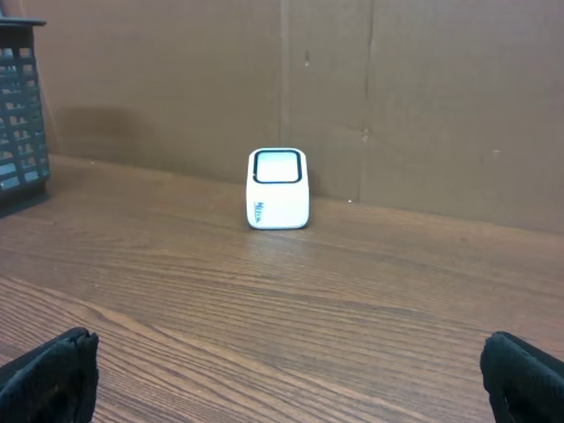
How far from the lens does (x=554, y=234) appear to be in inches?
20.85

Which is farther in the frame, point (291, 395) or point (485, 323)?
point (485, 323)

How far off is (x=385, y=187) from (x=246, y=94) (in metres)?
0.291

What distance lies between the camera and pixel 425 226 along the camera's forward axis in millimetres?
562

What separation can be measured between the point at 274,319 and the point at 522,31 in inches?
18.21

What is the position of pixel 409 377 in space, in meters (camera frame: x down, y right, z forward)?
(0.139, 0.107, 0.313)

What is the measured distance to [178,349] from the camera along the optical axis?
1.150ft

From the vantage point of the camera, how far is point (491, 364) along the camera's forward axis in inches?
3.47

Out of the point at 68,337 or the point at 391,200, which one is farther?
the point at 391,200

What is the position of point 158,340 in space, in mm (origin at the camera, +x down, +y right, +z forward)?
(120, -115, 362)

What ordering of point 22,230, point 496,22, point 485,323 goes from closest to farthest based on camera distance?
1. point 485,323
2. point 496,22
3. point 22,230

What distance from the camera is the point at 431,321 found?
0.374 meters

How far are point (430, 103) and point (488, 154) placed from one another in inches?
4.34

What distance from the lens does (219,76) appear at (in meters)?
0.683

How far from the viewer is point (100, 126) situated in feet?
2.845

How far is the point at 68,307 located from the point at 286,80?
1.474 ft

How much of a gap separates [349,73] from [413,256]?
293 mm

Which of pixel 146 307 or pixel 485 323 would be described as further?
pixel 146 307

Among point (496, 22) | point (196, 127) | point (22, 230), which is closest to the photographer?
point (496, 22)

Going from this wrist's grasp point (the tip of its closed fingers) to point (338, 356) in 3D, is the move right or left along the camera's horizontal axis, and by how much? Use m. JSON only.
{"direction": "right", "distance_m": 0.047}

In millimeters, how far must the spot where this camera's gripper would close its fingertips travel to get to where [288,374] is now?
249

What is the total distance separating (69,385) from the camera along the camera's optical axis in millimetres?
86

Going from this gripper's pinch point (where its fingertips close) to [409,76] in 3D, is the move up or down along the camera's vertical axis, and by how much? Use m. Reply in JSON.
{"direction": "up", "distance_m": 0.229}

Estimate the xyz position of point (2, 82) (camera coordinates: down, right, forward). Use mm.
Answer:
(-183, -395, 555)

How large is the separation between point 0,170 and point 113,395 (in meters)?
0.447

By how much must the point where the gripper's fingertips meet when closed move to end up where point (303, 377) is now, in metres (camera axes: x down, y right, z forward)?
(0.105, 0.014, 0.223)

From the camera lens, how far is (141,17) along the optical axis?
2.327 ft
